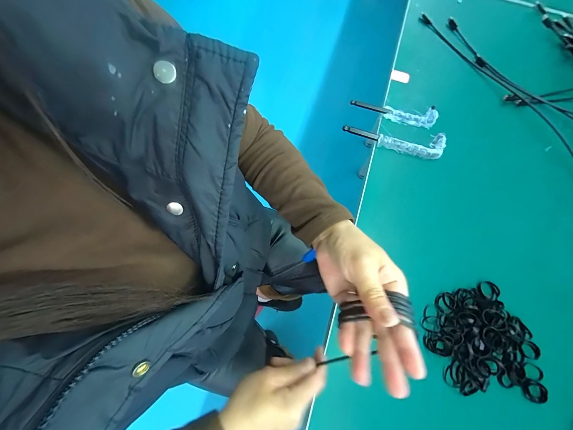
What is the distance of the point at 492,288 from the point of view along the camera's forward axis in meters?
0.369

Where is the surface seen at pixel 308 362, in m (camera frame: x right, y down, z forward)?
(0.026, 0.171, 0.288)

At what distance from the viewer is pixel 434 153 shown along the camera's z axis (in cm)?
42.9

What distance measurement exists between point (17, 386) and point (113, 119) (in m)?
0.144

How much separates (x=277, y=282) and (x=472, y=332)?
1.186 feet

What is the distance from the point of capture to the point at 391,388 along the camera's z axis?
206 millimetres

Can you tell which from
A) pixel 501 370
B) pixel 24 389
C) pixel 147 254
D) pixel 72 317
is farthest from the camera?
pixel 501 370

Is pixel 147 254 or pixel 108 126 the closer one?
pixel 108 126

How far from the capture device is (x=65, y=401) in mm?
137

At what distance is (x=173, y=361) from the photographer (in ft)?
0.715

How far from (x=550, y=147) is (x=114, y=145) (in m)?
0.666

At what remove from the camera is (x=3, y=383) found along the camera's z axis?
123mm

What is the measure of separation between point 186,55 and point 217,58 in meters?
0.016

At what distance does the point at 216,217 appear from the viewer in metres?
0.160

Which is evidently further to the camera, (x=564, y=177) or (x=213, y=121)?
(x=564, y=177)

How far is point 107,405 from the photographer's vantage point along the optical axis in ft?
0.492

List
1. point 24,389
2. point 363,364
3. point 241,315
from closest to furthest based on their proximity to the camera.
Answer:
1. point 24,389
2. point 363,364
3. point 241,315

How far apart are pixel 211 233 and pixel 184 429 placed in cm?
23.9

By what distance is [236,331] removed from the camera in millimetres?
434

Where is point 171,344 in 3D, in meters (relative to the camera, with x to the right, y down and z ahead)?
(-0.085, 0.096, 0.184)

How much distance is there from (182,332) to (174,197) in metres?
0.103

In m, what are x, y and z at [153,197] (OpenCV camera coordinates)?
(-0.086, -0.011, 0.160)

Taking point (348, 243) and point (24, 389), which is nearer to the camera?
point (24, 389)
